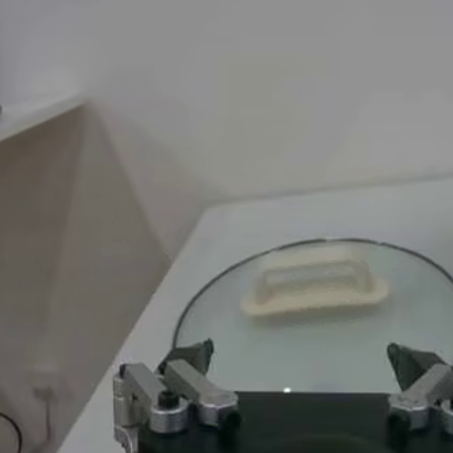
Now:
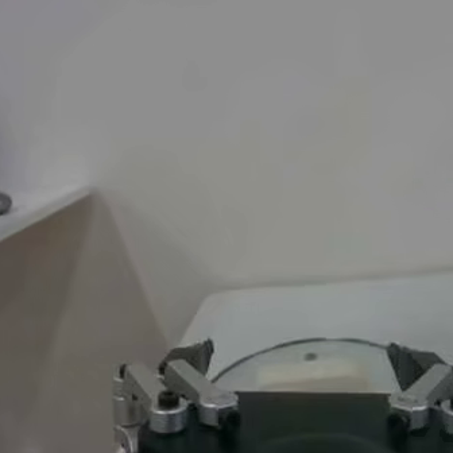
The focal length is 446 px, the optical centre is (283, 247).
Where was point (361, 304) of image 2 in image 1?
[362, 209]
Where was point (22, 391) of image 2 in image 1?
[31, 311]
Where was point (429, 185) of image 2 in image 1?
[433, 85]
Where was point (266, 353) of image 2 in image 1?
[266, 255]
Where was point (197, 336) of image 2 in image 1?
[198, 243]
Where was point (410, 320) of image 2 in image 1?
[411, 221]
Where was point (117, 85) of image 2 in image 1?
out of view
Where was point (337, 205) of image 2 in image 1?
[338, 110]
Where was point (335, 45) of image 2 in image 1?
out of view
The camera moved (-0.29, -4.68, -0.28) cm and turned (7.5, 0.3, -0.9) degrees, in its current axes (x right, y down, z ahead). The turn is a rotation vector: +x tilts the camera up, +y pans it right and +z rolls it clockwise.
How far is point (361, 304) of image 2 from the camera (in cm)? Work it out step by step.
Same point in image 1: (362, 209)
Lens distortion: small
Corrected for the turn = (362, 209) rotated by (-7.5, -0.3, 0.9) degrees = (360, 269)
Shift in y = 269 − 304 = -35 px
Pixels from centre = 269 − 247 = 22 px
Depth = (focal length × move down − pixels from centre × move ahead) ÷ shift = (446 × (-4.68) − 22 × (-0.28)) ÷ (-35) = (-2087.28 − (-6.16)) ÷ (-35) = -2081.12 ÷ (-35) = 59.5 cm
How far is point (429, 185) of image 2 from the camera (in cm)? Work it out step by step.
Same point in image 1: (433, 85)
Lens distortion: small
Corrected for the turn = (433, 85) rotated by (-7.5, -0.3, 0.9) degrees = (427, 151)
Shift in y = 151 − 185 = -34 px
Pixels from centre = 151 − 247 = -96 px
Depth = (focal length × move down − pixels from centre × move ahead) ÷ shift = (446 × (-4.68) − (-96) × (-0.28)) ÷ (-34) = (-2087.28 − 26.88) ÷ (-34) = -2114.16 ÷ (-34) = 62.2 cm
